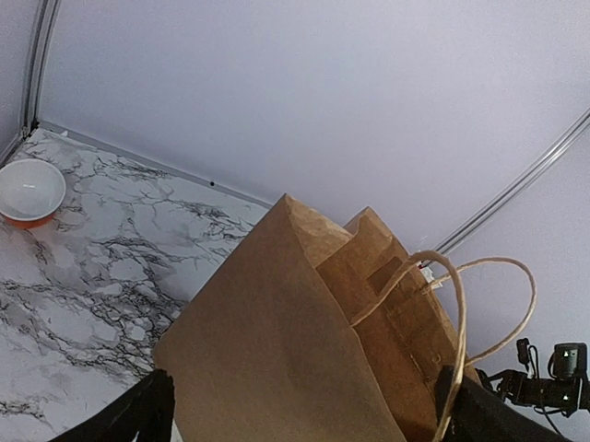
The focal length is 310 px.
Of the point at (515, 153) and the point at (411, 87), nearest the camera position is the point at (411, 87).
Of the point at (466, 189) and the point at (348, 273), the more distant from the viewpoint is the point at (466, 189).
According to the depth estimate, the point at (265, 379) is 19.8 centimeters from the camera.
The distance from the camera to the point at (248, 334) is 21.3 centimeters.
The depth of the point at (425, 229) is 91.9 centimeters.
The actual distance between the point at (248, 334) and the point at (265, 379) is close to 3.5 centimeters.
